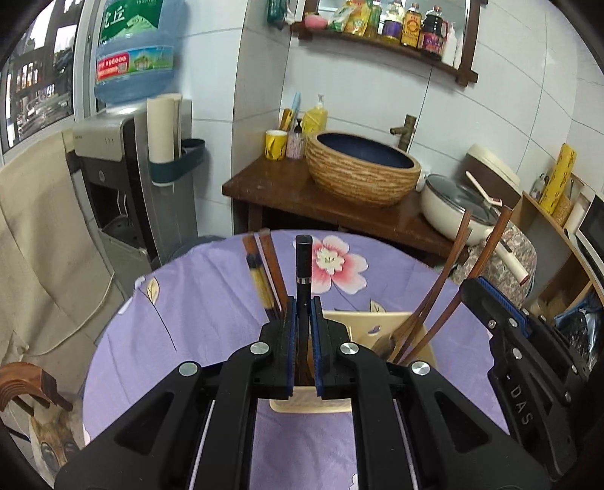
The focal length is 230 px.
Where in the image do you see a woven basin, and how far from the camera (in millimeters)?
(361, 166), 560 millimeters

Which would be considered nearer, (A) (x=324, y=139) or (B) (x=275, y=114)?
(A) (x=324, y=139)

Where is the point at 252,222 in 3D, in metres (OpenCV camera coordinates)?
(-0.161, -0.071, 0.749)

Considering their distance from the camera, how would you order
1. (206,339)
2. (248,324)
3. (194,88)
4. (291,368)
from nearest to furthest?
(291,368) → (206,339) → (248,324) → (194,88)

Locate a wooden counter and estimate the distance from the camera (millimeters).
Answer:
[324, 203], 651 millimeters

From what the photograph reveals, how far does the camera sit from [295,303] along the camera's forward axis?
0.115 meters

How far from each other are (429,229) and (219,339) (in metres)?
0.643

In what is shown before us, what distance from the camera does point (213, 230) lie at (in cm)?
87.7

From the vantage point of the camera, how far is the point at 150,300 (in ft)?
1.034

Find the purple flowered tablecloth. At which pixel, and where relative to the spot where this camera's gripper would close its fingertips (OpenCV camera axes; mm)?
[196,313], offset (-162, 72, 192)

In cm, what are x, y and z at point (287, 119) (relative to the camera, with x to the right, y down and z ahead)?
(-6.2, -51.6, 86.7)

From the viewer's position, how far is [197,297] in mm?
343

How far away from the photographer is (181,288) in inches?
13.63

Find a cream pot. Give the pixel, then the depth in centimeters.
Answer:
[459, 203], 53.6 centimeters

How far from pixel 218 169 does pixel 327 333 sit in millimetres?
736

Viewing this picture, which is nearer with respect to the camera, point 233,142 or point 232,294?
point 232,294

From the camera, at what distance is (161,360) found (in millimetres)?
251

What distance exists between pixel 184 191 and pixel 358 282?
0.648 metres

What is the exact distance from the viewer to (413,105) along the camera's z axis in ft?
2.458

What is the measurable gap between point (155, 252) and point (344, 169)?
0.638 metres

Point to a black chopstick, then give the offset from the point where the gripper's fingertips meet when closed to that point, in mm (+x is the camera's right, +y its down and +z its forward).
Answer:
(304, 264), offset (1, -25, -22)

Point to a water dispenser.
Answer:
(124, 150)

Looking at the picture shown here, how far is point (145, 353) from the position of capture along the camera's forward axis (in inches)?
9.89
